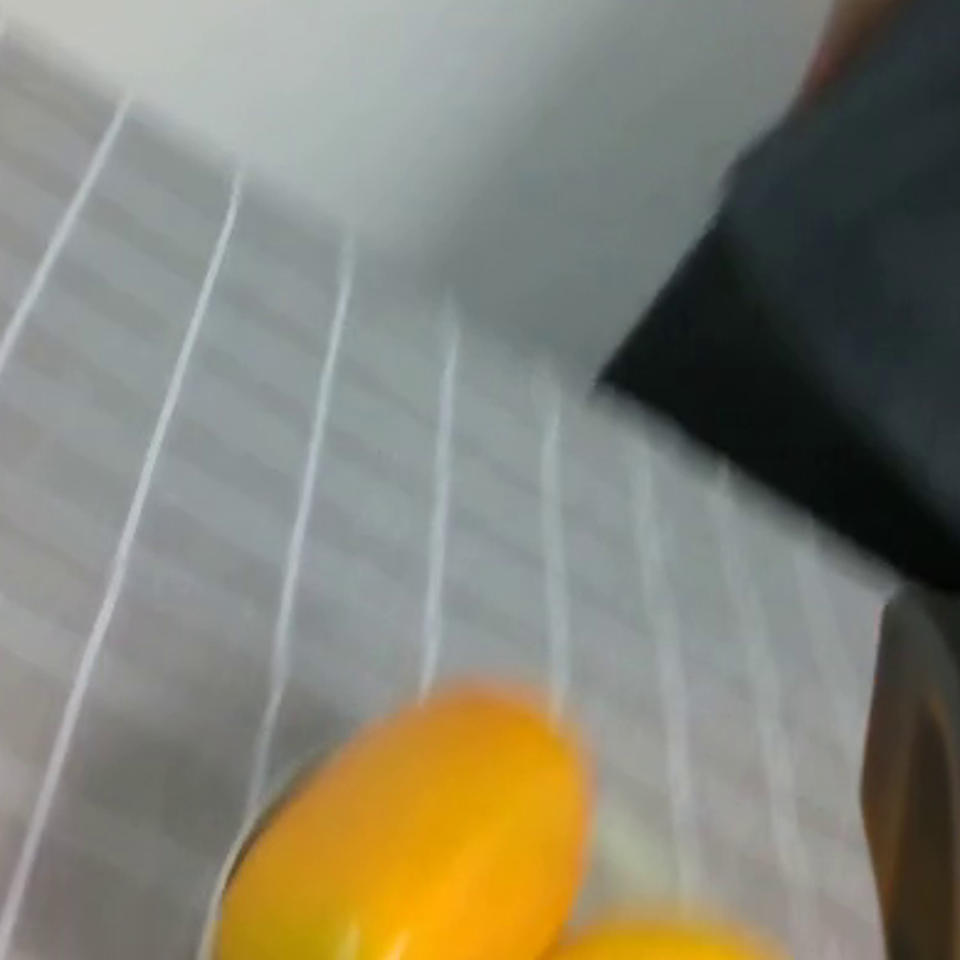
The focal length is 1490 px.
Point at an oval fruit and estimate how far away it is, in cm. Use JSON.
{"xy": [418, 845], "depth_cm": 29.5}
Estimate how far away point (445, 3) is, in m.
0.642
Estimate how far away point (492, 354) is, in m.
0.618
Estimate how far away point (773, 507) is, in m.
0.683
